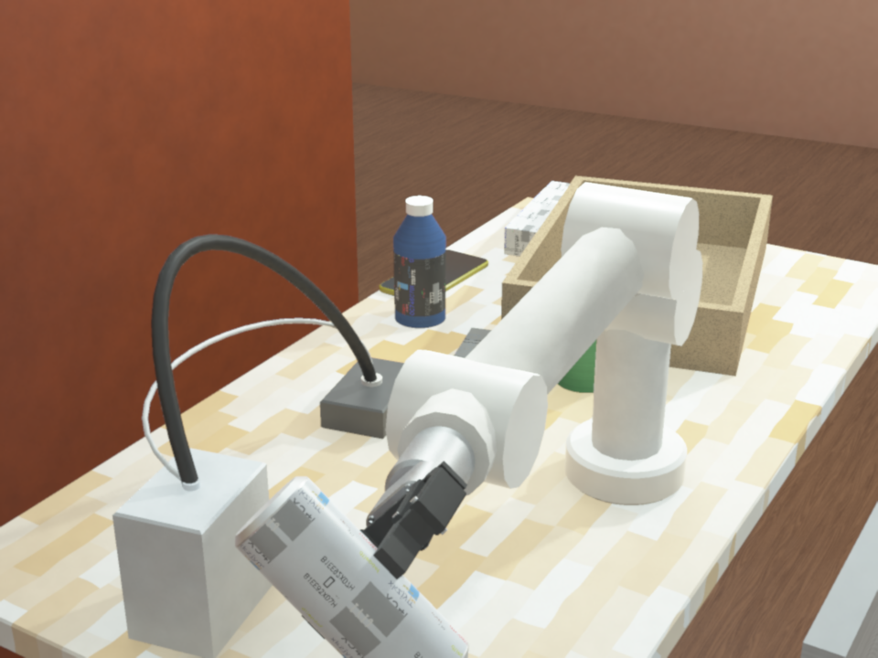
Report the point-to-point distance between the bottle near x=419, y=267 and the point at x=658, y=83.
3.75 meters
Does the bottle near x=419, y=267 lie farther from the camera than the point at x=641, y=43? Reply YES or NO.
NO
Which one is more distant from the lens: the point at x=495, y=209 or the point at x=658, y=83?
The point at x=658, y=83
